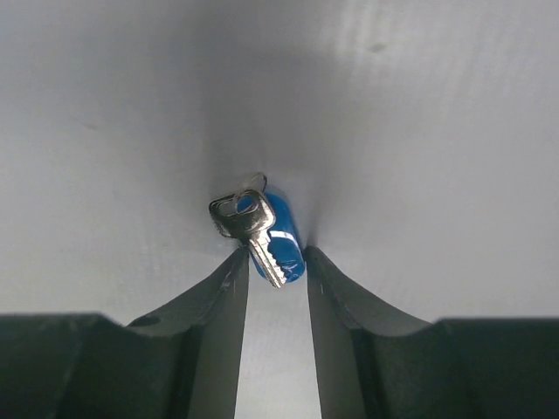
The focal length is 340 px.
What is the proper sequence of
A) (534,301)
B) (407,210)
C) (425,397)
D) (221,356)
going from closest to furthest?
(425,397) → (221,356) → (407,210) → (534,301)

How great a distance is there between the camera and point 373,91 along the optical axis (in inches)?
4.42

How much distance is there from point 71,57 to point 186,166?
4.8cm

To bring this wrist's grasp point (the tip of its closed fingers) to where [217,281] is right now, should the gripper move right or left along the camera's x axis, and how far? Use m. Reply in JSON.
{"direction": "left", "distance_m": 0.017}

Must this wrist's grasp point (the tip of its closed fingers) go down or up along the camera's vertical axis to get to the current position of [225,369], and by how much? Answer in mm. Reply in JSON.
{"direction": "down", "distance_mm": 20}

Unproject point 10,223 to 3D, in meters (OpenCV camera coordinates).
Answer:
(-0.111, 0.004, 0.139)

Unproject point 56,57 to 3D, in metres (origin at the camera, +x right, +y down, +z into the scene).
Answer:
(-0.070, -0.049, 0.105)

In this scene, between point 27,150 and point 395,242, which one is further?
point 395,242

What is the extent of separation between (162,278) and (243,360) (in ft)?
0.244

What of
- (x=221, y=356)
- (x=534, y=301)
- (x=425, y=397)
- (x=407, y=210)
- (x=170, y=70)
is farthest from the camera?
(x=534, y=301)

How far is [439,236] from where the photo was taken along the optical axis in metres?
0.147

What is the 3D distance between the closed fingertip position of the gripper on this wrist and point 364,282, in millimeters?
46

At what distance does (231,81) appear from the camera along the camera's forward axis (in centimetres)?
11.0

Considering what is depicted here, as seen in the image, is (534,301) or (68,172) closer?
(68,172)

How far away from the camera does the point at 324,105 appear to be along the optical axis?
115mm

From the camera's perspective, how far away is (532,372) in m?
0.030

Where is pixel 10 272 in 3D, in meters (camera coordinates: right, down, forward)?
(-0.123, 0.027, 0.154)

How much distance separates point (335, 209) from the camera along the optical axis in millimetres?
138

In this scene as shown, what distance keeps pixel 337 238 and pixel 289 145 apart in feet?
0.157

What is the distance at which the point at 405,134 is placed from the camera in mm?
121

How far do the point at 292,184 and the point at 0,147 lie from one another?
4.17 inches

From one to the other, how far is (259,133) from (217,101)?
0.71 inches

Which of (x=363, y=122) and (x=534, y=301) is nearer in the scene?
(x=363, y=122)

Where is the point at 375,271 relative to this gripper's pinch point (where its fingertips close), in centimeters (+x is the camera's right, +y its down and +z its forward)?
(4.5, 0.9, 0.9)

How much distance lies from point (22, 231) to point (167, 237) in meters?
0.060

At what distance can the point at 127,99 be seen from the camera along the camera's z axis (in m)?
0.112

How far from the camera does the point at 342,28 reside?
0.335 ft
